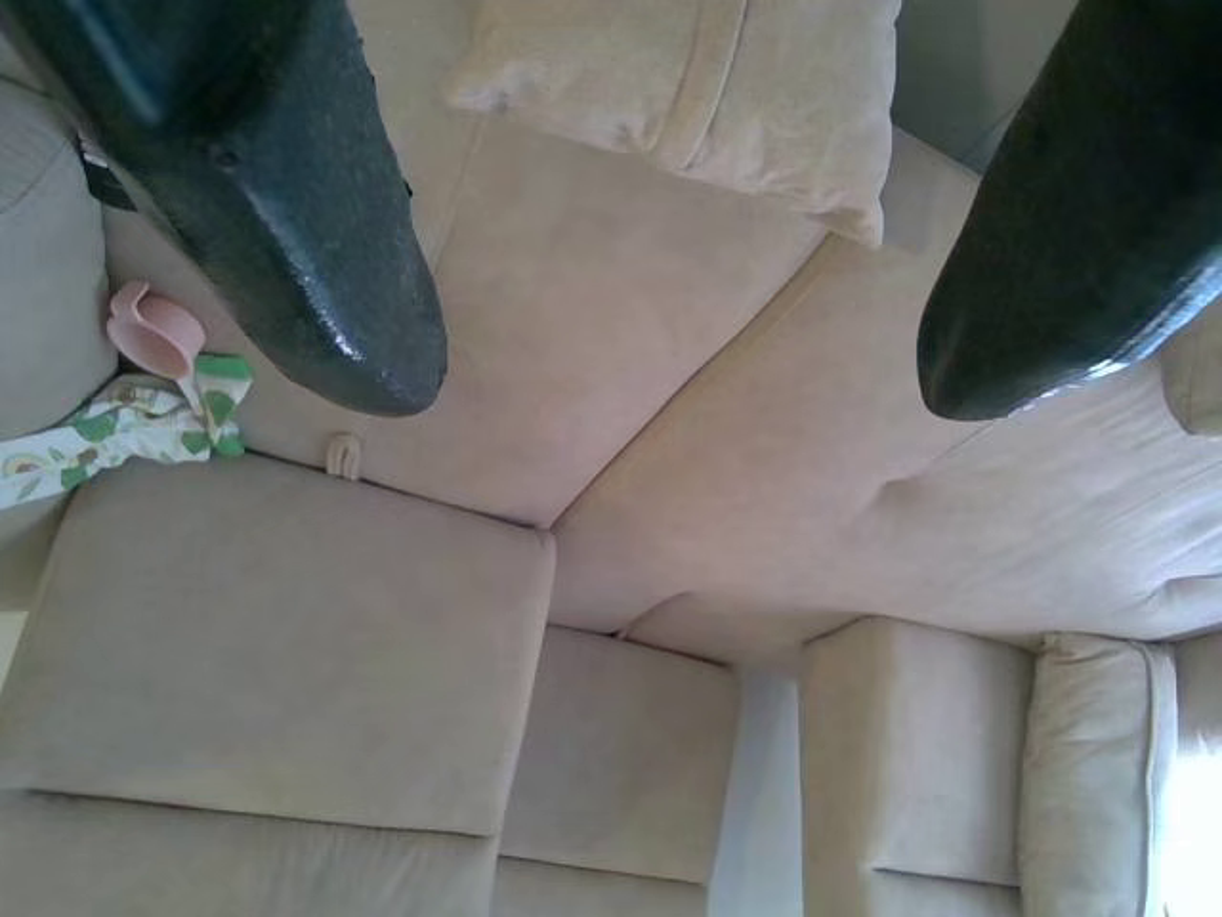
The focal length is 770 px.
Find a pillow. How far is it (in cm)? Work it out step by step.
Location: (757, 96)
Edges: (447, 97), (889, 123)
Size in pixels = sqrt((889 - 447)**2 + (123 - 97)**2) = 443 px
True size ~ 24.7 cm
Depth = focal length * true size / size in pixels = 770 * 24.7 / 443 = 42.9 cm
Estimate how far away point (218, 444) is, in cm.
82.8
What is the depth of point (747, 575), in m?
1.103
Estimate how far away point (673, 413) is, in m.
0.840
